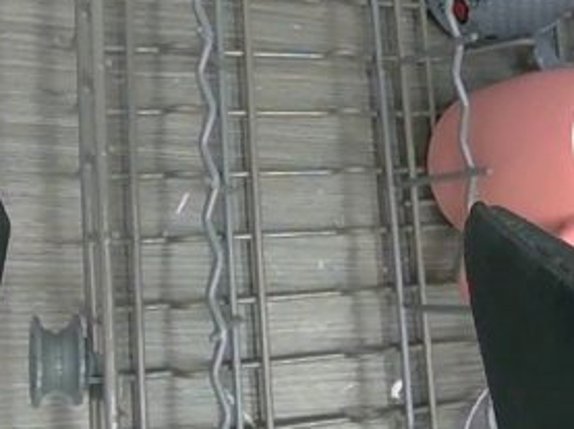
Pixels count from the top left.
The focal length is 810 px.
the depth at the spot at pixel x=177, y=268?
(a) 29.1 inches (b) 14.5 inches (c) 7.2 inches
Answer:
(b) 14.5 inches
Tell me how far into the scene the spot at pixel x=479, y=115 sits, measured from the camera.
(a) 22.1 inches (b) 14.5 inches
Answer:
(b) 14.5 inches
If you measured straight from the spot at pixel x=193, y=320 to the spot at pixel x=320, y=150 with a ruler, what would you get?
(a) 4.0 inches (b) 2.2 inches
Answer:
(a) 4.0 inches
